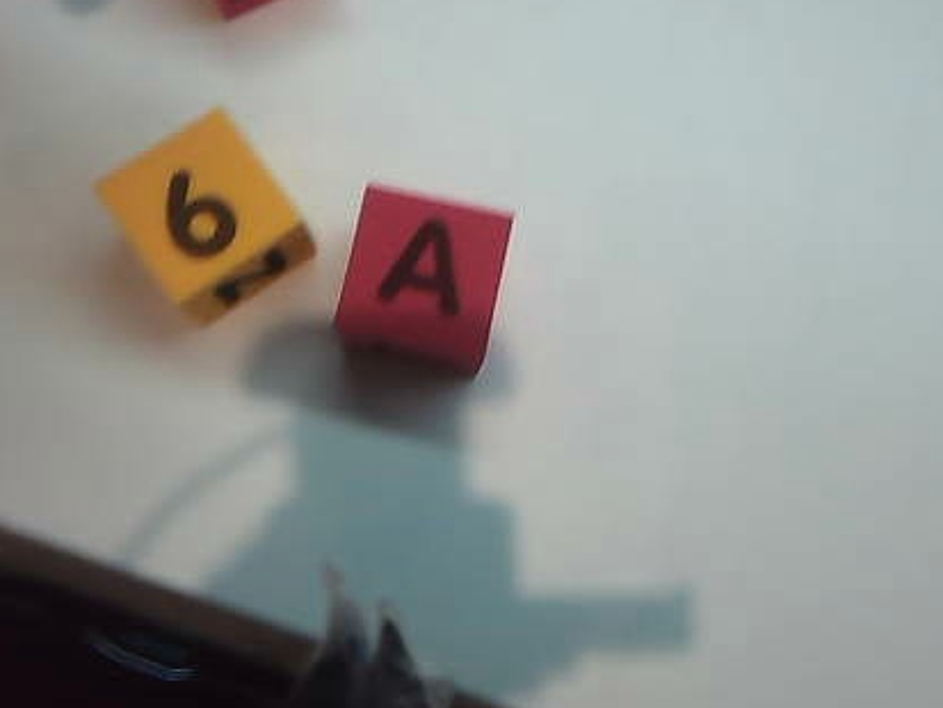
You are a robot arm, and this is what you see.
Operator: How far should the jaws open to grab the pink-red block @ column 421, row 286? No need to be exact.
Robot: 5 cm
Operator: Compute the depth of the pink-red block @ column 421, row 286 in camera coordinates. No need to be exact.
Robot: 34 cm
